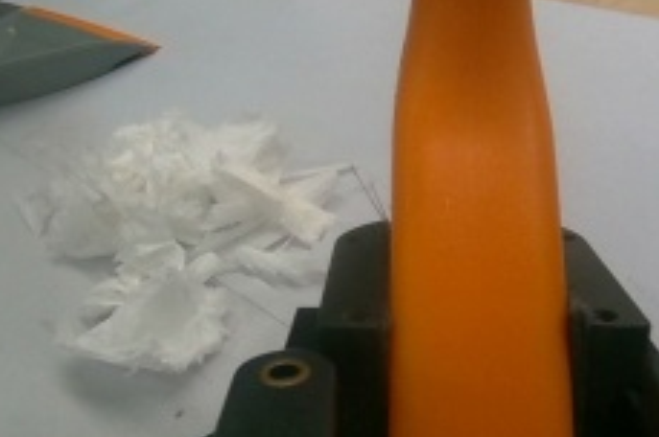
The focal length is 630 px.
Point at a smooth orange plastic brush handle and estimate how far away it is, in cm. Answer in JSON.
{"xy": [482, 418], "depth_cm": 7.5}
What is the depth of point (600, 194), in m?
0.265
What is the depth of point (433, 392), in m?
0.076
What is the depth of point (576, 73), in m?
0.342
